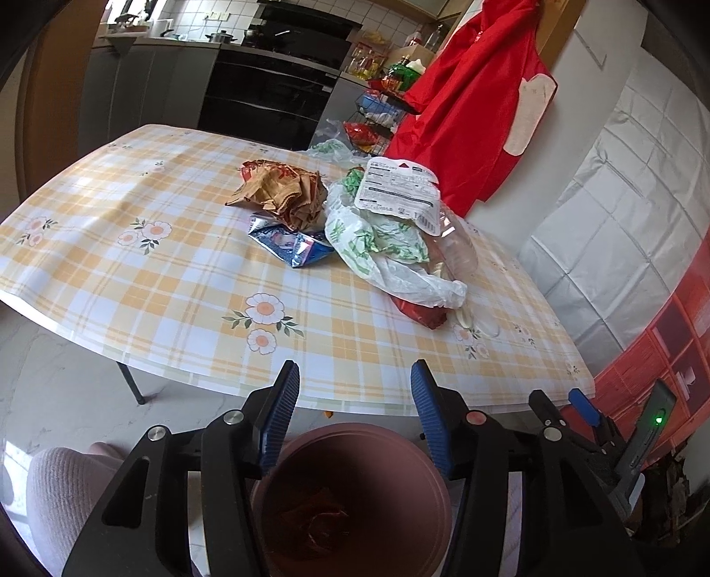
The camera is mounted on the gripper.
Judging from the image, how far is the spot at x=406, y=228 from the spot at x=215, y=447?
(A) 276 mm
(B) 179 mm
(A)
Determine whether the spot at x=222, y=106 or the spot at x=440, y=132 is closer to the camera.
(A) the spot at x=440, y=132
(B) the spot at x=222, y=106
(A)
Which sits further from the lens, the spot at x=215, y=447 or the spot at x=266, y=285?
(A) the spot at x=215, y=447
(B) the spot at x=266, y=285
(B)
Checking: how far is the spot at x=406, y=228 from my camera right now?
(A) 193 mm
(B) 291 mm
(B)
